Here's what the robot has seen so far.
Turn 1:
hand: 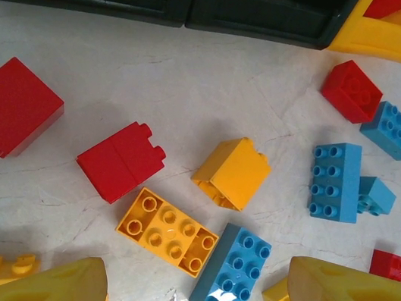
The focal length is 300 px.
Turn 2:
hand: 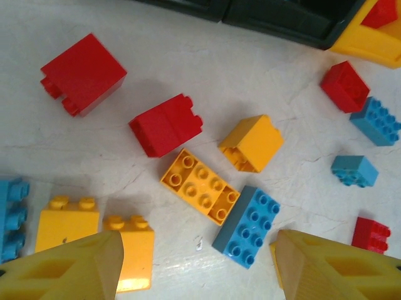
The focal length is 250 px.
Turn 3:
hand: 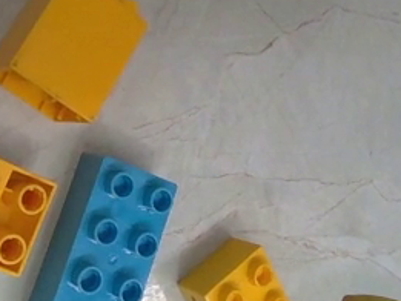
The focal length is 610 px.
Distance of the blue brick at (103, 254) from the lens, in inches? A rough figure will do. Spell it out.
eight inches
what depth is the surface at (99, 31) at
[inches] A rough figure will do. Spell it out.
seven inches
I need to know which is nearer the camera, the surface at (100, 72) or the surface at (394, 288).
the surface at (100, 72)
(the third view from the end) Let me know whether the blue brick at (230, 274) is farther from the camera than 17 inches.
no
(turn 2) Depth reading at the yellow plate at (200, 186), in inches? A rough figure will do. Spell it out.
eight inches
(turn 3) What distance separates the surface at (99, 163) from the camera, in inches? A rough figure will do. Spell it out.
eight inches
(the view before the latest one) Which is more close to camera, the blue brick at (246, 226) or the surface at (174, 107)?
the surface at (174, 107)
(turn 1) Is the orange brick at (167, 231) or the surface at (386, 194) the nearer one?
the orange brick at (167, 231)
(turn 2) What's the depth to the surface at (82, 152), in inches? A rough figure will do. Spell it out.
seven inches
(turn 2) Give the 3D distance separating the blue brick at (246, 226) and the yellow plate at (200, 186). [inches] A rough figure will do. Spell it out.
two inches
